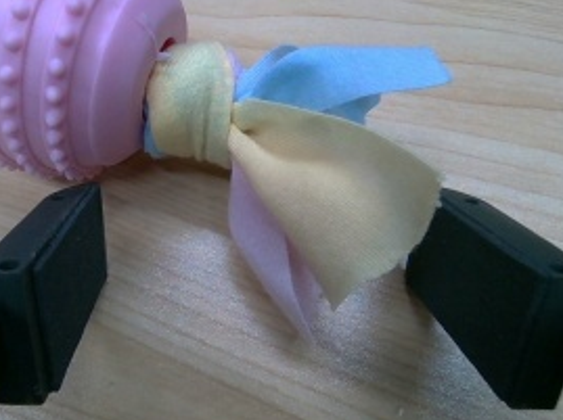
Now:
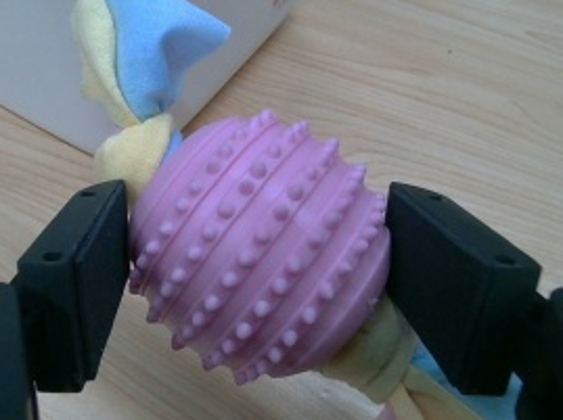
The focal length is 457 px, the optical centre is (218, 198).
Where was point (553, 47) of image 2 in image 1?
out of view
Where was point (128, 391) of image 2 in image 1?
out of view
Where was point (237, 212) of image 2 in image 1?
moved
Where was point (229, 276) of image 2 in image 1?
moved
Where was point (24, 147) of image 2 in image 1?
out of view
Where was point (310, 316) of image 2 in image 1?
moved
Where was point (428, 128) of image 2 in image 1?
out of view
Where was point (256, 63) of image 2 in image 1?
out of view
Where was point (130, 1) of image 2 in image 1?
out of view
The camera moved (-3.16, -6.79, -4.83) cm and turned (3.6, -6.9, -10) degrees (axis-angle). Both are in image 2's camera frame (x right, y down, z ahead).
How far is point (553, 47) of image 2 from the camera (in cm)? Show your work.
In image 1: out of view, so can't triangulate
Depth by eye ≈ 26.0 cm
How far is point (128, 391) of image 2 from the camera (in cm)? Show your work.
In image 1: out of view, so can't triangulate
Depth by eye ≈ 16.4 cm
